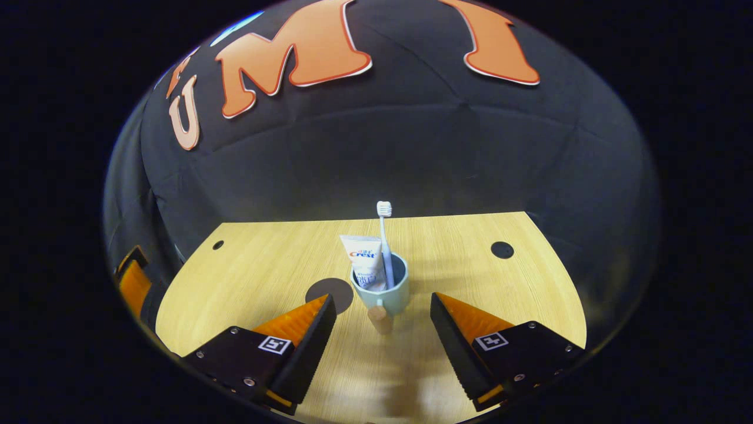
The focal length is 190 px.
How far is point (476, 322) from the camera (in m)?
0.088
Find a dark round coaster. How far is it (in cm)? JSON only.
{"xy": [330, 284], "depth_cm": 34.5}
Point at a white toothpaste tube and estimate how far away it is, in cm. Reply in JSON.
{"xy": [365, 259], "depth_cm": 19.8}
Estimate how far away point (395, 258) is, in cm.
26.1
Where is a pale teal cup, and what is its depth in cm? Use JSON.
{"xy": [388, 298], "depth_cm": 22.2}
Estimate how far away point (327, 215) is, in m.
0.515
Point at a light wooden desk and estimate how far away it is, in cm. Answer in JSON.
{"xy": [265, 277], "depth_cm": 37.2}
